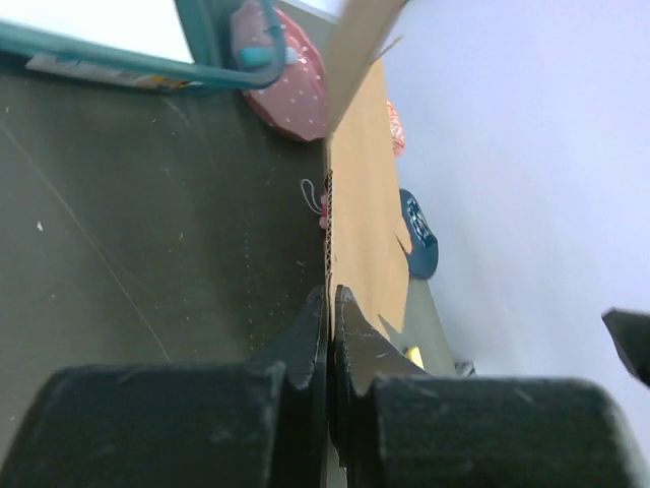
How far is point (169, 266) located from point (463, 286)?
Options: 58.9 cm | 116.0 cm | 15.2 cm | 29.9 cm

58.9 cm

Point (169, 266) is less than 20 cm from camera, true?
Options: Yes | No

No

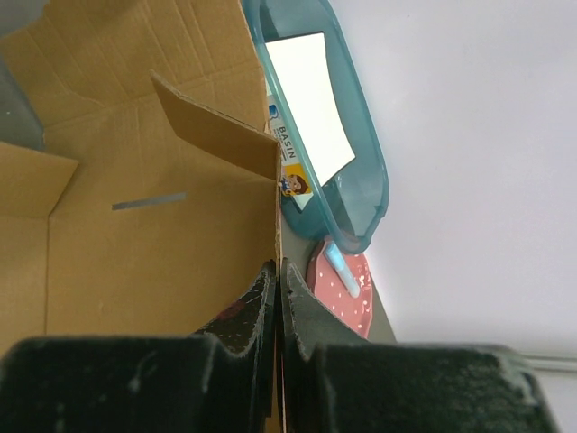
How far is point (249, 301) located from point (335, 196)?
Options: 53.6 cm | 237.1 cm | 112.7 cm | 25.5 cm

53.6 cm

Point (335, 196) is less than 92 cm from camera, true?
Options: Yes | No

Yes

